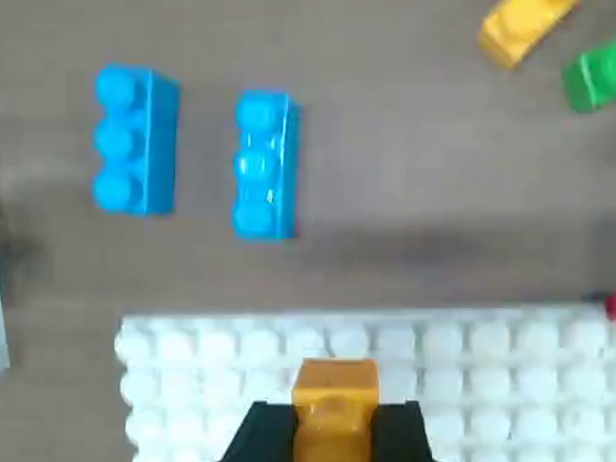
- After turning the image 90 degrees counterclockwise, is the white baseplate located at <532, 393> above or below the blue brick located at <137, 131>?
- Above
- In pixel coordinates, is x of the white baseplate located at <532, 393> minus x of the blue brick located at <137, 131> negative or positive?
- Positive
